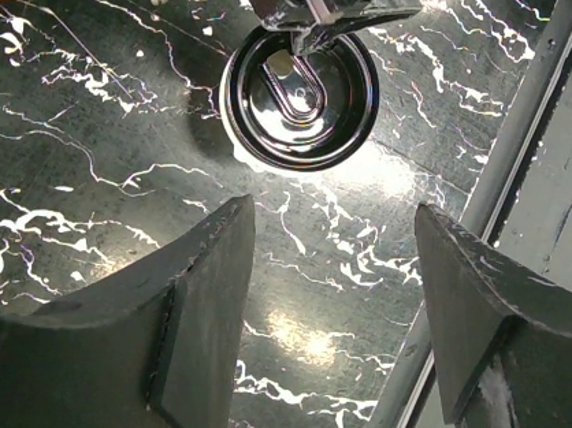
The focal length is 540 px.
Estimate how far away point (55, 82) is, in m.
0.345
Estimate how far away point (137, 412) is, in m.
0.064
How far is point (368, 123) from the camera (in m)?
0.317
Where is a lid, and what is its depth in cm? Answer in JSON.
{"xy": [303, 112], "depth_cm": 31.2}
